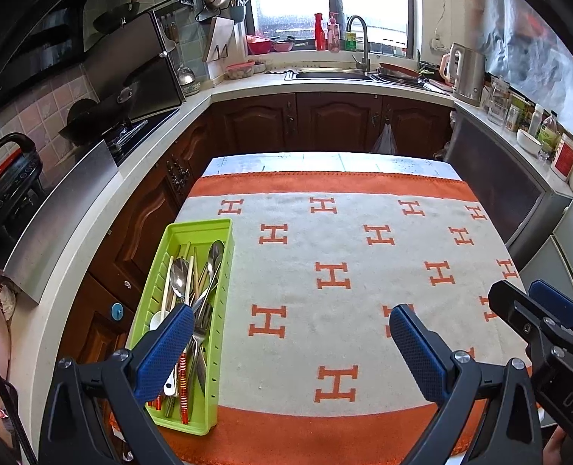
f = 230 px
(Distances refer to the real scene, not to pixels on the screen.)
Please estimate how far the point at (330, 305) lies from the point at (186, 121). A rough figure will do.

about 27 inches

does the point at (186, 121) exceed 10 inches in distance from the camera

yes

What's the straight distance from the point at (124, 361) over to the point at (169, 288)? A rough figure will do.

about 11 inches

